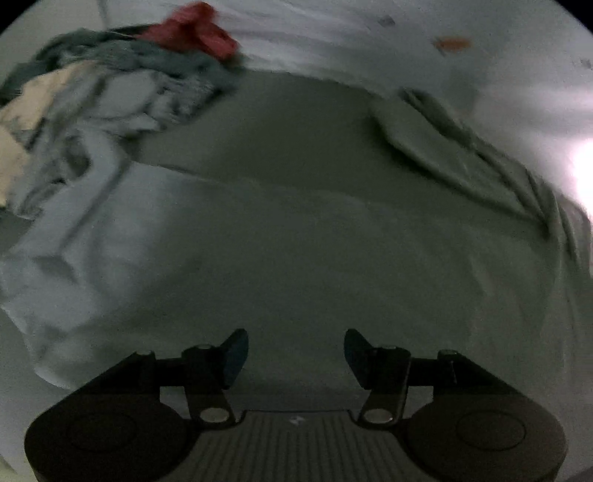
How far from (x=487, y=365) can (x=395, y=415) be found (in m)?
0.179

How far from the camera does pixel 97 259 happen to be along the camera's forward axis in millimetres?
198

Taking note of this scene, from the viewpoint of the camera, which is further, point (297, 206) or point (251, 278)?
point (297, 206)

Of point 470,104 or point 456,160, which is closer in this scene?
point 456,160

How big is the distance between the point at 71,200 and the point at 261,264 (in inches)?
9.95

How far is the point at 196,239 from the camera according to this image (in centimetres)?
21.9

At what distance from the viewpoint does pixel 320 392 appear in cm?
16.2

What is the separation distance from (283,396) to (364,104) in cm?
44.1

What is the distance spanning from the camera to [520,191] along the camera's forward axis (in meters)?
0.297

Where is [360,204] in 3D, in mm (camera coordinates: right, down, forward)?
(58, -64, 257)

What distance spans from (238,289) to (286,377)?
7.2 centimetres

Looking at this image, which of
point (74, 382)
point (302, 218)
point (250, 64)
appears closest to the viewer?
point (74, 382)

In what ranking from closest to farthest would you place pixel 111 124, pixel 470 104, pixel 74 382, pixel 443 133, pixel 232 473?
pixel 232 473
pixel 74 382
pixel 111 124
pixel 443 133
pixel 470 104

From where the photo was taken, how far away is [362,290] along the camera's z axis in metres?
0.207

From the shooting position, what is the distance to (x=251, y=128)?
32.1 cm

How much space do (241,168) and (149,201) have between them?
0.332 feet

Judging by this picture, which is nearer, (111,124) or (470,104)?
(111,124)

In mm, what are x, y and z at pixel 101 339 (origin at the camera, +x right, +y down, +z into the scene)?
(-147, 52, 163)

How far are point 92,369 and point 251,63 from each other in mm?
625

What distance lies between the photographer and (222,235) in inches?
8.78

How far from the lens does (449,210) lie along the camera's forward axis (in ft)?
0.882

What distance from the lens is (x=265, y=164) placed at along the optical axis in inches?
10.96

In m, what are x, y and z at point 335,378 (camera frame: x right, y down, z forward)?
(0.023, 0.070, 0.169)
